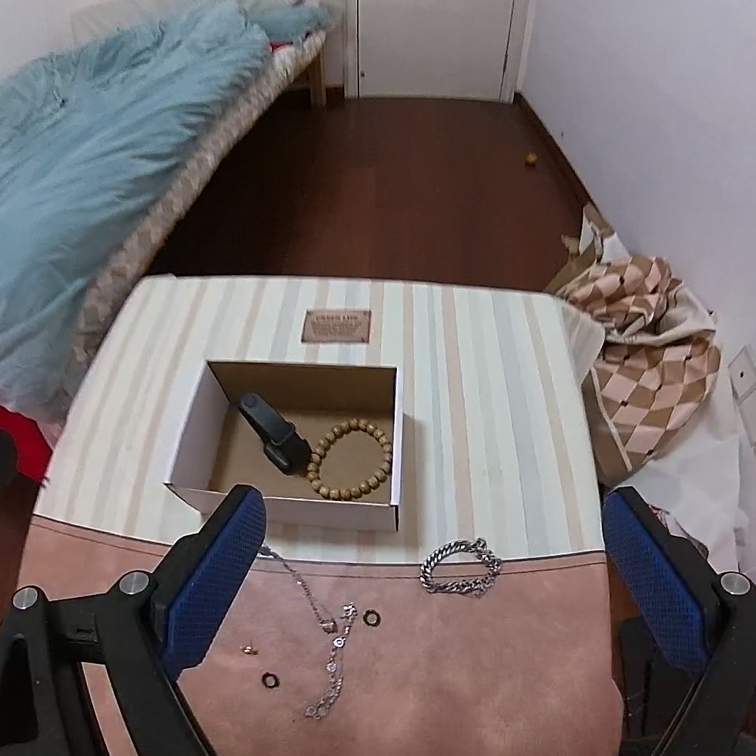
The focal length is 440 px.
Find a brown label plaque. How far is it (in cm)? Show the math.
Pixel: (337, 326)
Edges: (303, 325), (371, 326)
Size in pixels = √((371 - 303)² + (326 - 325)²) = 68 px
Physical size ≈ 7.7 cm
Depth = focal length × physical size / size in pixels = 440 × 7.7 / 68 = 49.8 cm
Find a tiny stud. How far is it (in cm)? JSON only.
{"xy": [249, 650], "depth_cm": 27.3}
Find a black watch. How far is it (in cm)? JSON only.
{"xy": [274, 433], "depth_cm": 34.0}
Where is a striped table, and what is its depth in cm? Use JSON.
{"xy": [494, 397], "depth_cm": 43.5}
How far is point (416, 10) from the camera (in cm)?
167.1
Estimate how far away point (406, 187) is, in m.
1.479
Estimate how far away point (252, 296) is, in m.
0.496
